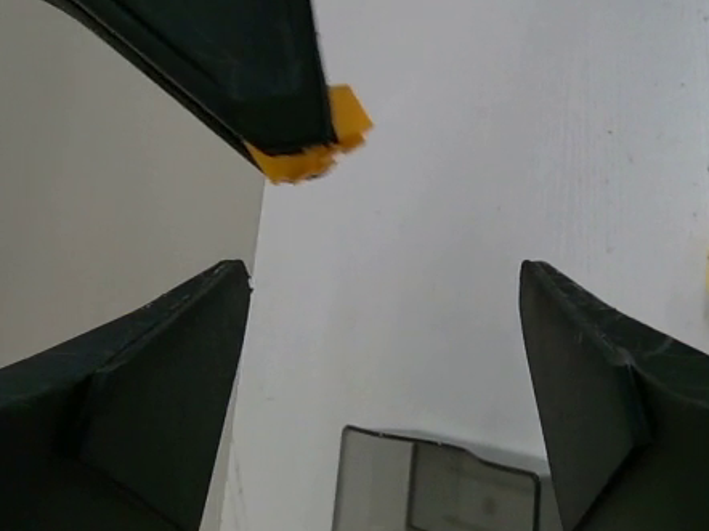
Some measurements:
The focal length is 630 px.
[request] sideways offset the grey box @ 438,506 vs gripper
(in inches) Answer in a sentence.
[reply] Laterally, the grey box @ 438,506 lies away from the gripper tips by 1.2 inches to the right.
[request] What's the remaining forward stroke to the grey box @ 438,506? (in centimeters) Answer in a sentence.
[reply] In the pointing direction, the distance still to close between the jaws and the grey box @ 438,506 is 3.1 centimeters.
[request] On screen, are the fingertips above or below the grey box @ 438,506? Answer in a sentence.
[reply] The fingertips appear above the grey box @ 438,506 in the photo.
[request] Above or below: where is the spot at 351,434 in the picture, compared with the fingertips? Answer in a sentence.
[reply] In the picture, the spot at 351,434 is below the fingertips.
